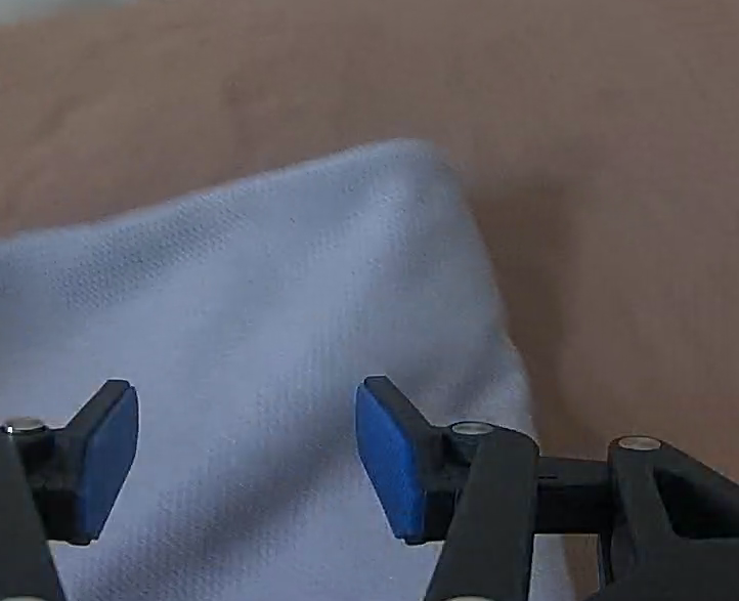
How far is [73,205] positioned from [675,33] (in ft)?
1.100

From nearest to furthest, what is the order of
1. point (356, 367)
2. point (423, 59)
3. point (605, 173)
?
point (356, 367)
point (605, 173)
point (423, 59)

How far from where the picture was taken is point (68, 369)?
24.3 cm

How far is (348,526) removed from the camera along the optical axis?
0.203 m

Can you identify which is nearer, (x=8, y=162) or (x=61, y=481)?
(x=61, y=481)

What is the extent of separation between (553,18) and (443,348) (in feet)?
0.872

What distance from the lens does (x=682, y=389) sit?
0.236m

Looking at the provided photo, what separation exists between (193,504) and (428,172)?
13.7cm

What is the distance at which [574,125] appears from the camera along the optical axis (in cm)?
34.0

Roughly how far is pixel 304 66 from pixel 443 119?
0.099 metres

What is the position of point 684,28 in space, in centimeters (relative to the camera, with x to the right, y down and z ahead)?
(18.4, -14.7, 39.2)

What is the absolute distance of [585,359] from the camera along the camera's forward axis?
0.251 metres

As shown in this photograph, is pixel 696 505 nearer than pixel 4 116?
Yes

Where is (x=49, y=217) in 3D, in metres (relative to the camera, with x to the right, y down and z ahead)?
(-0.151, -0.038, 0.342)

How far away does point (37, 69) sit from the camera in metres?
0.462

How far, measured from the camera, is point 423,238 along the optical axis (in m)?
0.249

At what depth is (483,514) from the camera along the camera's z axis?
8.1cm

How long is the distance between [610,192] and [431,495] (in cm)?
23.4

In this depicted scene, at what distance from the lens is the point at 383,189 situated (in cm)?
25.9

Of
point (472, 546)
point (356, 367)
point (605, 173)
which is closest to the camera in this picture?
point (472, 546)

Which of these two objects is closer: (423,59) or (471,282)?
(471,282)

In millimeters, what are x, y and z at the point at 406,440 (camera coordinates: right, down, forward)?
(6, 20, 110)

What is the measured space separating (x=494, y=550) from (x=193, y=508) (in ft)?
0.483
